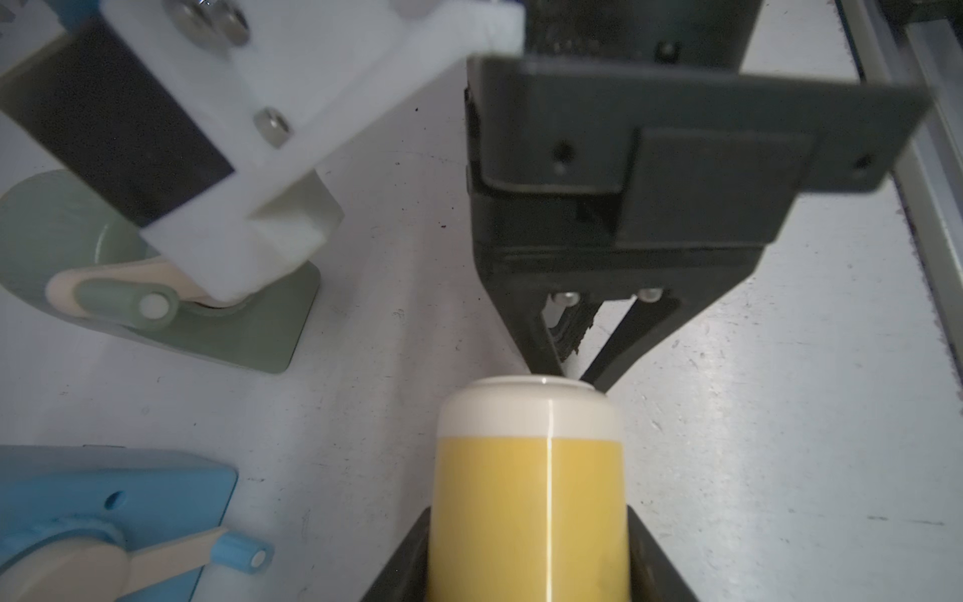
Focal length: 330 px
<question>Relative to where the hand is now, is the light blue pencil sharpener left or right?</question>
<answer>The answer is left.</answer>
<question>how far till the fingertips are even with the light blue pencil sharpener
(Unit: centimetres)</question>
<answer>Estimated 0.8 centimeters.</answer>
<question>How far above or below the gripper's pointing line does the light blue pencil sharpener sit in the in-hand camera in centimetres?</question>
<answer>Estimate: 1.9 centimeters down.</answer>
